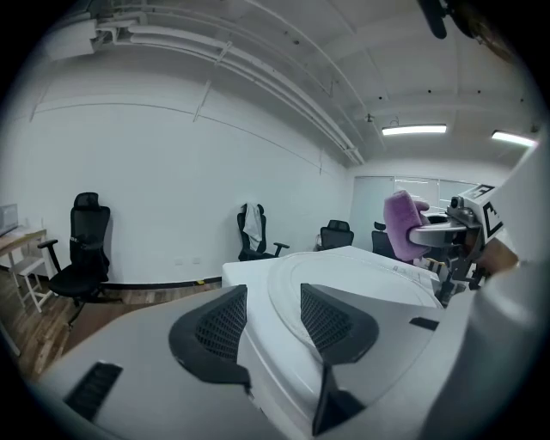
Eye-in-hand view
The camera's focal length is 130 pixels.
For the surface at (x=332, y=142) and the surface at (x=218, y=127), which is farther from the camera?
surface at (x=332, y=142)
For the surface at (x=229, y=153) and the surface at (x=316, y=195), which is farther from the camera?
surface at (x=316, y=195)
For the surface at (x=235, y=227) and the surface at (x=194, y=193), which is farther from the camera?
surface at (x=235, y=227)
